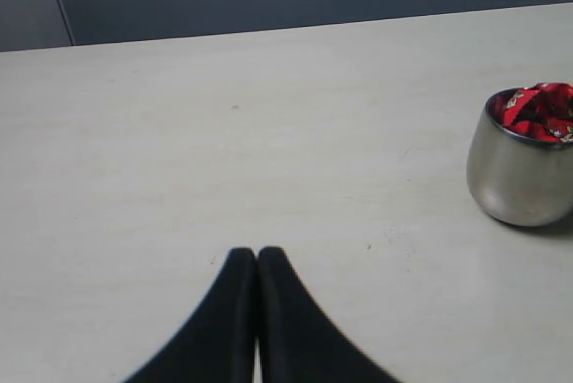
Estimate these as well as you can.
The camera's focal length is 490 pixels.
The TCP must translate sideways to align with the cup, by 179 millimeters right.
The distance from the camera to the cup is 336 millimeters.
